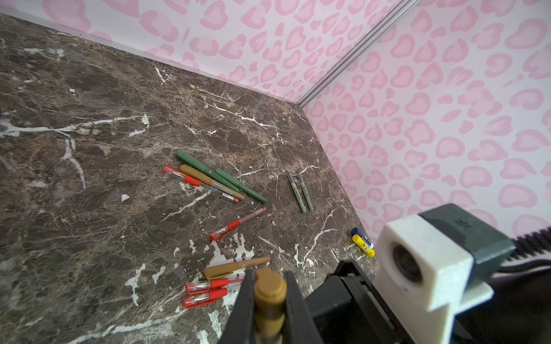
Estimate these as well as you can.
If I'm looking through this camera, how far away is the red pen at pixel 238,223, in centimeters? 36.6 cm
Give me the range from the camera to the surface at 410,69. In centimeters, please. 67.4 cm
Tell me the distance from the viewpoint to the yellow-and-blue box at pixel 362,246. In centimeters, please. 65.3 cm
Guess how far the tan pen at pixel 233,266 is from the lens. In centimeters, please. 32.3 cm
